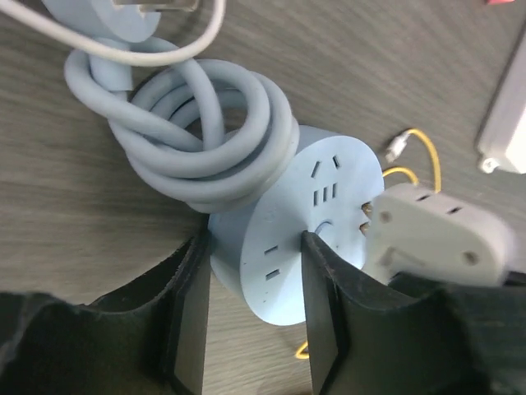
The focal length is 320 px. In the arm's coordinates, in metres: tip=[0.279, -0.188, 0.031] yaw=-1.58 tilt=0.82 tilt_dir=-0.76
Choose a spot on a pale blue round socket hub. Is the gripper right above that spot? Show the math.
Pale blue round socket hub: at (333, 174)
Where the gripper would land: (256, 238)
Gap right in the image ≈ 0.033 m
Gap up in the image ≈ 0.028 m
Image right, in the arm's axes = (cos(yaw), sin(yaw)) = (cos(-1.58), sin(-1.58)) = (-0.009, -1.000)
Image up, in the arm's axes = (-sin(yaw), cos(yaw)) = (1.000, -0.009)
Move = gap right × image right + gap up × image up = 0.033 × (-0.009, -1.000) + 0.028 × (1.000, -0.009) = (0.028, -0.033) m
Goal = tip + move = (0.279, -0.188) + (0.028, -0.033) = (0.307, -0.221) m
Distance to move = √(0.028² + (-0.033)²) = 0.043 m
Lined up (within 0.02 m)? 0.043 ≥ 0.02, so no
